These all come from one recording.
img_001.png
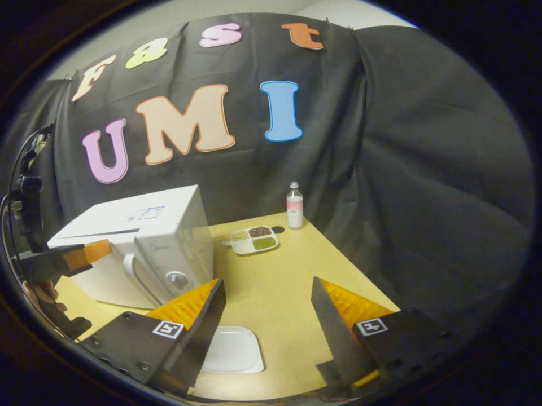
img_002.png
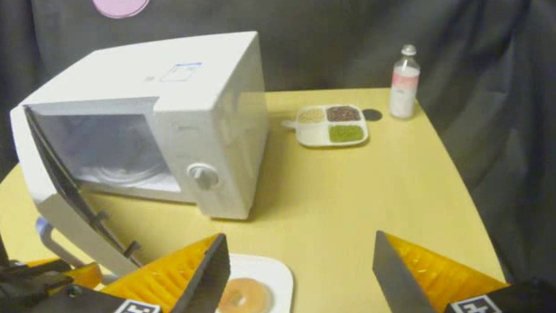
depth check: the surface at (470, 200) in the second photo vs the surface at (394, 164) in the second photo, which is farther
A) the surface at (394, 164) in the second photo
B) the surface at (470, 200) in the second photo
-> A
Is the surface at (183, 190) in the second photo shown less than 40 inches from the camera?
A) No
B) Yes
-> B
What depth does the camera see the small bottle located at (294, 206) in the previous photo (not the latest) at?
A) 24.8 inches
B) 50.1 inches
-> A
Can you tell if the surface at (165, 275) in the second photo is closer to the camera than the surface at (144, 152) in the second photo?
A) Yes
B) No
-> A
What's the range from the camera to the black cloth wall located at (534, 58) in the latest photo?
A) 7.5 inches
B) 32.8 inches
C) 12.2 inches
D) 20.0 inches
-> D
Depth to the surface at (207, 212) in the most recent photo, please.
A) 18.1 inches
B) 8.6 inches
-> A
